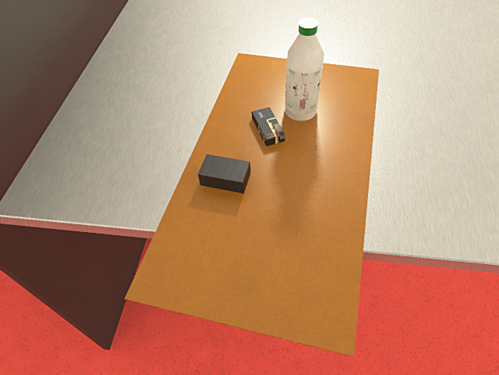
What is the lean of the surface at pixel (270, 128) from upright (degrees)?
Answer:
90°.
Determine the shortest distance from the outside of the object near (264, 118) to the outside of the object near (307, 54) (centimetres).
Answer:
2.9 centimeters.
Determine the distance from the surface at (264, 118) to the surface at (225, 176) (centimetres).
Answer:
15.8 centimeters.
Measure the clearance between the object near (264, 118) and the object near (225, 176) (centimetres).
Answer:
6.6 centimeters.
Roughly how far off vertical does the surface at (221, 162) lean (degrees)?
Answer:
90°.
